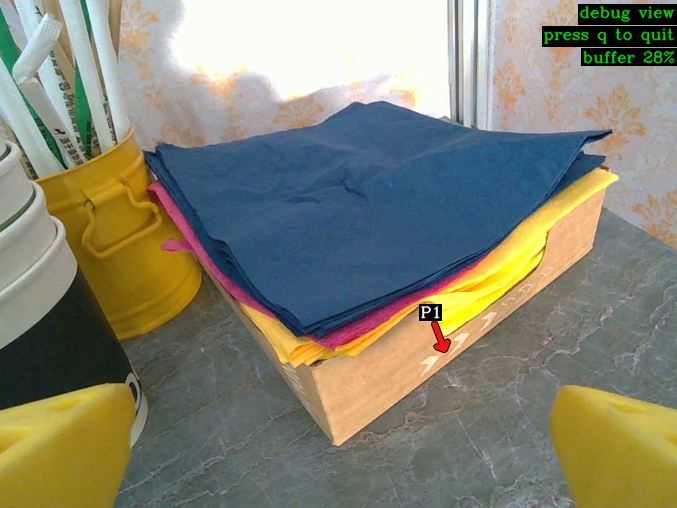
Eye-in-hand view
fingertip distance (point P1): 0.122 m
